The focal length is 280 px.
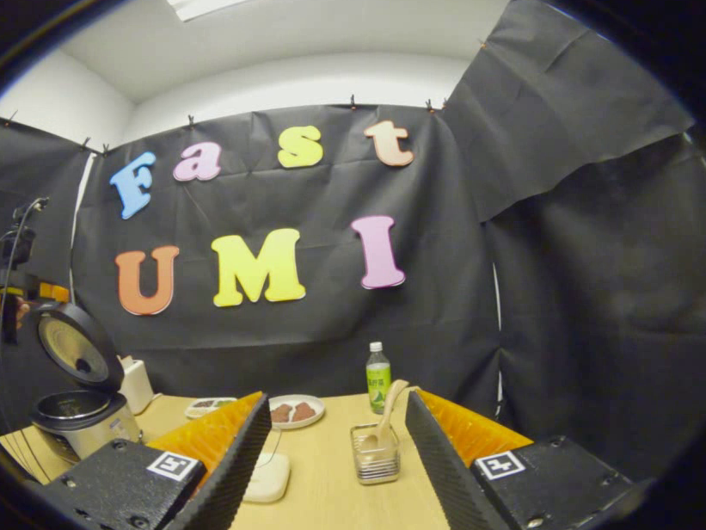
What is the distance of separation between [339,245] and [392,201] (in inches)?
12.50

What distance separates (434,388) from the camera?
3.137 feet

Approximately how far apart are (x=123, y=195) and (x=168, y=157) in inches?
12.90

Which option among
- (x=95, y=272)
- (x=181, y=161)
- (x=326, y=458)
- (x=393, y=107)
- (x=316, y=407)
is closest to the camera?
(x=326, y=458)

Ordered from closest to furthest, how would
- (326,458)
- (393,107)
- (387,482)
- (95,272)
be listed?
1. (387,482)
2. (326,458)
3. (95,272)
4. (393,107)

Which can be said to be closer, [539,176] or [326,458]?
[326,458]

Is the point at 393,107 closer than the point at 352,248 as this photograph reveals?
No

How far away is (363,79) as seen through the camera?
143.7cm

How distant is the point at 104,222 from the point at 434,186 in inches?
64.50

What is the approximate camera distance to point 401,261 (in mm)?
1109

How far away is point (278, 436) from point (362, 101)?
70.53 inches

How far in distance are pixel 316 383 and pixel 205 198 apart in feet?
3.340

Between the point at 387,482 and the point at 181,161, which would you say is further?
the point at 181,161

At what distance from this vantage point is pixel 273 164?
46.47 inches

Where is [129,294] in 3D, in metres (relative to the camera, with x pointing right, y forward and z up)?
(-0.979, 0.923, -0.123)

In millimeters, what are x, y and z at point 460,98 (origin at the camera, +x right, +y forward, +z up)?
(566, 1103, 984)

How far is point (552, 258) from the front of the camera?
0.760m

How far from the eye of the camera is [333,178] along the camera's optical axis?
1198 millimetres

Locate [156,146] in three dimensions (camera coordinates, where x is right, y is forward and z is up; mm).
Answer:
(-1042, 1101, 774)

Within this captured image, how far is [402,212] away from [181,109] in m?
1.484

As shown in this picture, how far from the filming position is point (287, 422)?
58.5cm

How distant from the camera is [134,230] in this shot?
3.294 feet

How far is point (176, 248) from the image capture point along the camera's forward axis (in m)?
1.021
